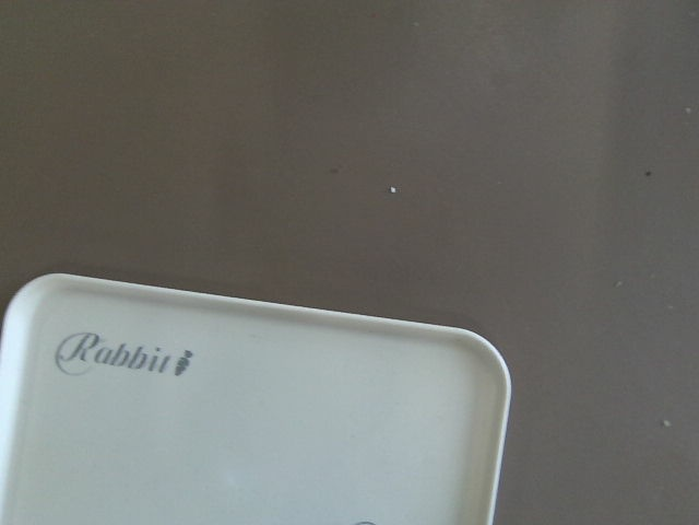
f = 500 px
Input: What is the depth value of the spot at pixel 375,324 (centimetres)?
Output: 30.4 cm
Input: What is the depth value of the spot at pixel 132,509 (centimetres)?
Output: 30.9 cm
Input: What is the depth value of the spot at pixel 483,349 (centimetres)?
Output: 29.9 cm
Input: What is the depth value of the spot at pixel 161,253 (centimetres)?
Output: 32.4 cm
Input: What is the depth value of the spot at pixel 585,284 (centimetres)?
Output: 30.4 cm
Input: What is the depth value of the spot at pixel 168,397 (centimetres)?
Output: 31.2 cm
